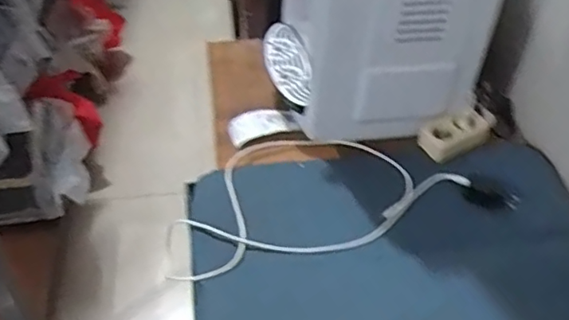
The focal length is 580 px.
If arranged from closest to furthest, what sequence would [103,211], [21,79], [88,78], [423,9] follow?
[423,9] → [21,79] → [103,211] → [88,78]

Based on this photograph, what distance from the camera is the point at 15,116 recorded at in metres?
1.145

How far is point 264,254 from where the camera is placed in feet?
2.697

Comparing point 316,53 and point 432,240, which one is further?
point 316,53

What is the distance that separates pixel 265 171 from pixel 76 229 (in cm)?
97.4

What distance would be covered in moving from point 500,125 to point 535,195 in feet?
0.614

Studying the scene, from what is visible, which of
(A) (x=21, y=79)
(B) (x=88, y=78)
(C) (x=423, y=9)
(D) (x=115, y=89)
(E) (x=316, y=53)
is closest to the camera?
(C) (x=423, y=9)

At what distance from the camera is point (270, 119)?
1.026 meters

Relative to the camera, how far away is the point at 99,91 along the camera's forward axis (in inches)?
83.58

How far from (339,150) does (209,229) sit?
0.277m

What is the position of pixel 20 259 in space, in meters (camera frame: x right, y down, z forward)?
(-0.760, 0.285, 1.659)

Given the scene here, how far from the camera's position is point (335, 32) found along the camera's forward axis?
2.900 ft

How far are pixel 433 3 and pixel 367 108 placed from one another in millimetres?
207

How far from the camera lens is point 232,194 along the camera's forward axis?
0.922 meters

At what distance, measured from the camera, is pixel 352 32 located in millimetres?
866

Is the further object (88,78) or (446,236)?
(88,78)

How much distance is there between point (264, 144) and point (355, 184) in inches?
7.44

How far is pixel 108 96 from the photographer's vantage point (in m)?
2.455

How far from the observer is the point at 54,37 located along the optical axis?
2060 mm

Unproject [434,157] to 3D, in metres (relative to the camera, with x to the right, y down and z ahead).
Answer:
(0.251, -0.005, 0.964)

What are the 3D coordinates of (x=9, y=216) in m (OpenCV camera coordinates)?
(-0.745, 0.152, 1.561)

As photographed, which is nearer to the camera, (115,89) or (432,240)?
(432,240)

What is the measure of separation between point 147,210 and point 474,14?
1205 millimetres
